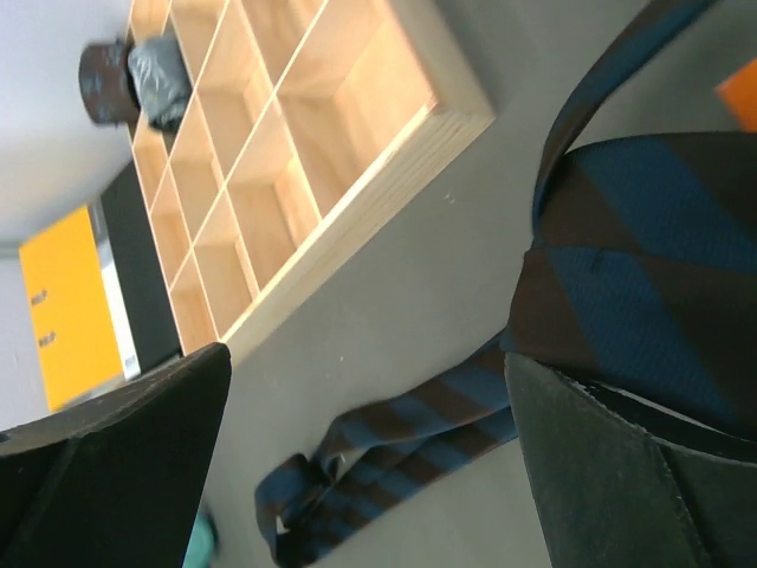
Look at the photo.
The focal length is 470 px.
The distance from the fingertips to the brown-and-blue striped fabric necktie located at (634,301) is 0.086 m.
